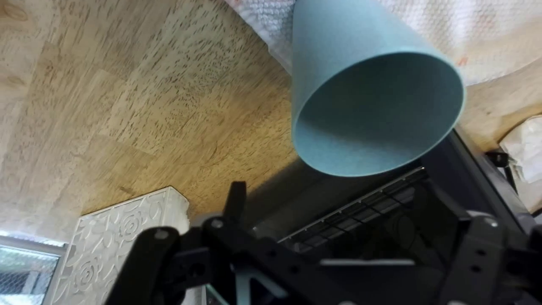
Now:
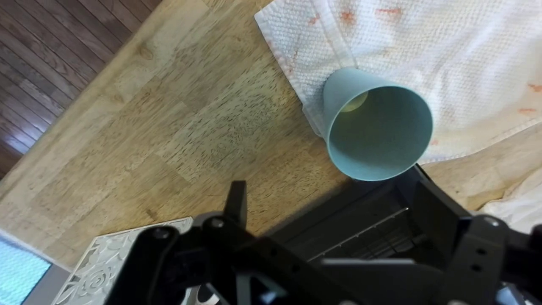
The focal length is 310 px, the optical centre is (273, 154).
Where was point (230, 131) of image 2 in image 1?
[180, 94]
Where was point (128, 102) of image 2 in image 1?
[31, 82]
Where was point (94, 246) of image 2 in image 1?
[79, 230]
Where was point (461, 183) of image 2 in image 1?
[495, 102]
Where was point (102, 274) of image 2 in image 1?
[90, 267]
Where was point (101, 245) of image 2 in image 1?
[85, 228]
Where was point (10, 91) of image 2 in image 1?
out of view
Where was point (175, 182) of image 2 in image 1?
[138, 157]
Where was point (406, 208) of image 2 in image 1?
[422, 168]
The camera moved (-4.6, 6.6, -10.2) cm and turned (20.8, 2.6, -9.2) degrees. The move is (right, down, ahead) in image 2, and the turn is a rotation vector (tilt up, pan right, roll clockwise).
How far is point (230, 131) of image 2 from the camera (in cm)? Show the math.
Match in image 1: (180, 94)
Lens distortion: small
Corrected for the turn = (180, 94) rotated by (-20.8, -2.6, 9.2) degrees = (167, 192)
Disparity in x = 167 - 230 = -63 px
Pixels from centre = 167 - 273 = -106 px
Depth = (focal length × move right - pixels from centre × move ahead) / disparity = (310 × (-4.6) - (-106) × (-10.2)) / (-63) = (-1426 - 1081.2) / (-63) = -2507.2 / (-63) = 39.8 cm
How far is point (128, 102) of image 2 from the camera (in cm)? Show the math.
Match in image 1: (31, 82)
Lens distortion: small
Corrected for the turn = (31, 82) rotated by (-20.8, -2.6, 9.2) degrees = (24, 156)
Disparity in x = 24 - 128 = -104 px
Pixels from centre = 24 - 273 = -249 px
Depth = (focal length × move right - pixels from centre × move ahead) / disparity = (310 × (-4.6) - (-249) × (-10.2)) / (-104) = (-1426 - 2539.8) / (-104) = -3965.8 / (-104) = 38.1 cm
